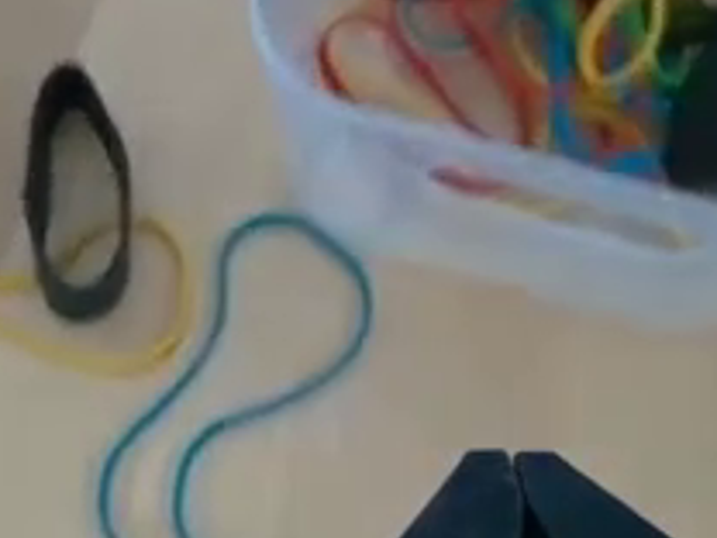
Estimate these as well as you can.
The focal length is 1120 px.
* **depth reading for the surface at (425,225):** 26.9 centimetres
* **the surface at (167,8) observed depth:** 30.2 centimetres
* **sensor-to-surface at (518,36) distance:** 29.5 centimetres
